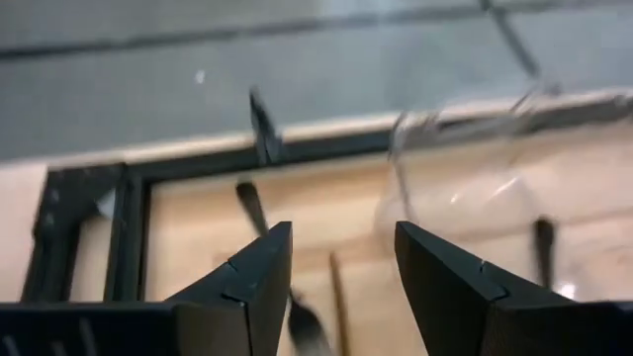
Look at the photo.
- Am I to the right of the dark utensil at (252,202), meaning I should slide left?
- Yes.
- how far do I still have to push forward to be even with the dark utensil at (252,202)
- About 6.2 inches.
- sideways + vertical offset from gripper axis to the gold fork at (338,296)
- Right 0.2 inches and down 4.3 inches.
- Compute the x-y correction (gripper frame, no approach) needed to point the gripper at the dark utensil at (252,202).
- Left 2.7 inches and down 2.2 inches.
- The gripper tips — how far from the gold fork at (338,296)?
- About 5.9 inches.
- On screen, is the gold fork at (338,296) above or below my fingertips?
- Below.
